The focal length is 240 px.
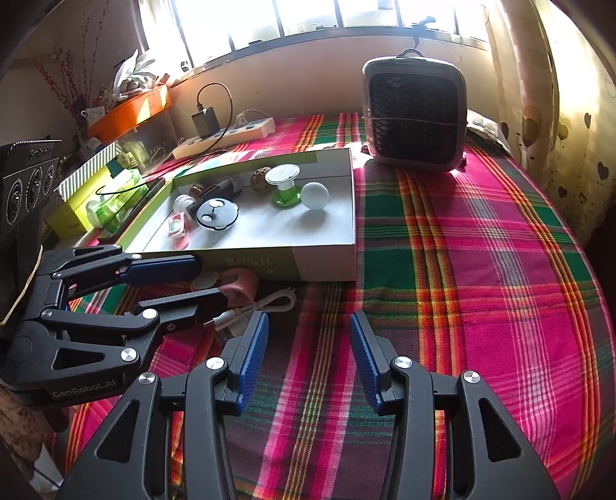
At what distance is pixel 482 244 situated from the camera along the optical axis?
156 mm

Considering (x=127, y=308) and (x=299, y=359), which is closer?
(x=299, y=359)

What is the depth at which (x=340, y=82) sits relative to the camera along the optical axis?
1.429 feet

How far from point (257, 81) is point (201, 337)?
0.596 m

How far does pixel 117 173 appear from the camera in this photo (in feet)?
1.645

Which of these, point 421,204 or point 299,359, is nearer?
point 299,359

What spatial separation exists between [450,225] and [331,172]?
132mm

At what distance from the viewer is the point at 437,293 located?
0.139 metres

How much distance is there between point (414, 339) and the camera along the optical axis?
12.3 cm

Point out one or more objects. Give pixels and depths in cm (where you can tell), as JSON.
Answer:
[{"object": "white cable", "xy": [266, 303]}, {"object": "charger", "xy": [206, 122], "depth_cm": 42.7}, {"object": "grey fan heater", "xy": [416, 115], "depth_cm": 18.9}, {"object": "shallow green-sided box", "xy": [323, 265], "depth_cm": 14.9}]

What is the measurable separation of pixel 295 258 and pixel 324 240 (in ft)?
0.160

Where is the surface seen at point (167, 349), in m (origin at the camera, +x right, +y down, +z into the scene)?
(-0.105, 0.069, 0.147)

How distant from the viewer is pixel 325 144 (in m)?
0.335

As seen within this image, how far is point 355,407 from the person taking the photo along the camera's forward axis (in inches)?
4.13

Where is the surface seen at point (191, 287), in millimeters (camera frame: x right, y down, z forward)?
(-85, 22, 160)

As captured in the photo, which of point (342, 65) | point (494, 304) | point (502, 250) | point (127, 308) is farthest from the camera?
point (342, 65)

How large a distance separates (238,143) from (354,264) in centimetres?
40.5

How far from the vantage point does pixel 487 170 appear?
0.753 ft
